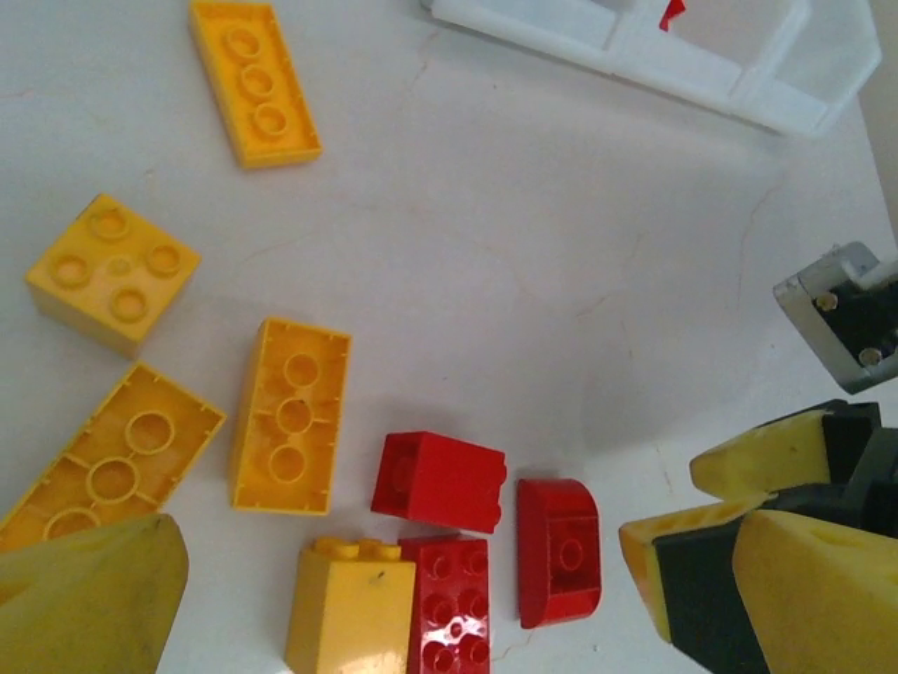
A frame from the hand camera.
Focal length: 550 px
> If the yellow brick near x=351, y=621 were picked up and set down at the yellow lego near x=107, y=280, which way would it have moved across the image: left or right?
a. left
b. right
a
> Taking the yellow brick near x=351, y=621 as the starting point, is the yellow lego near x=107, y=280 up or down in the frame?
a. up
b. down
a
